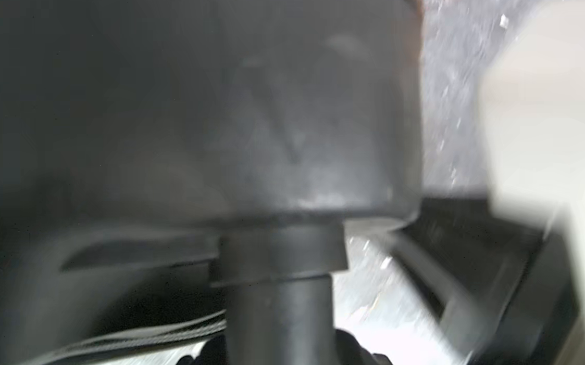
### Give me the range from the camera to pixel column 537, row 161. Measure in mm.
59 mm

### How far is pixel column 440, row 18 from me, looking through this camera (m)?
0.32 m

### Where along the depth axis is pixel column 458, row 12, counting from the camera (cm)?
32 cm

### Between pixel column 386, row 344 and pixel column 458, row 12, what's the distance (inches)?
11 in

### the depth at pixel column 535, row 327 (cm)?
9 cm

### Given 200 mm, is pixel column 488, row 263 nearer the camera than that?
Yes

